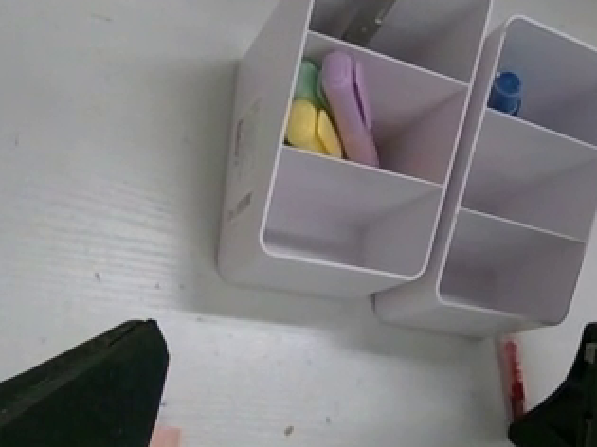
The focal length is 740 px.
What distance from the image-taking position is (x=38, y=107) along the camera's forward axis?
0.41m

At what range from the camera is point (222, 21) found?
467 millimetres

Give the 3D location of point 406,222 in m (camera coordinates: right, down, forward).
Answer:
(0.061, 0.000, 0.412)

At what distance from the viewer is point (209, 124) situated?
1.460ft

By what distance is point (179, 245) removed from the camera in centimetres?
41.9

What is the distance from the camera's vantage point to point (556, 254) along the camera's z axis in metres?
0.43

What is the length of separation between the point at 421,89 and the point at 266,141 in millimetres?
87

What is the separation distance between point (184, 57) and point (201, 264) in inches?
4.85

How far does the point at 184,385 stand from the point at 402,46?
22.2 cm

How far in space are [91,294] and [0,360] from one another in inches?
2.03

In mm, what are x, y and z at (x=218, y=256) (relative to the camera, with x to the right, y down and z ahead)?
(-43, 19, 421)

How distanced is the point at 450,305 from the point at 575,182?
0.12 metres

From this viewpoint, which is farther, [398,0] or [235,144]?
[235,144]

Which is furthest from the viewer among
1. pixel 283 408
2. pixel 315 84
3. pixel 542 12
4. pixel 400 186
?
pixel 542 12

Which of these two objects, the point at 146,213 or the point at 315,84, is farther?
the point at 146,213

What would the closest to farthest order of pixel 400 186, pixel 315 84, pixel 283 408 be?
pixel 315 84
pixel 400 186
pixel 283 408

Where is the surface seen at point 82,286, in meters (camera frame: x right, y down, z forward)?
(-0.107, 0.032, 0.393)

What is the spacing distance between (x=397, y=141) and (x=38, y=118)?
194mm

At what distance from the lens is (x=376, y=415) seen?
0.44 meters

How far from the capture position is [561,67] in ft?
1.36

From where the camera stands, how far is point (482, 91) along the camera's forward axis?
384 mm

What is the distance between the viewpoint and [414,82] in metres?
0.38

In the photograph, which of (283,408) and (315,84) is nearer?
(315,84)
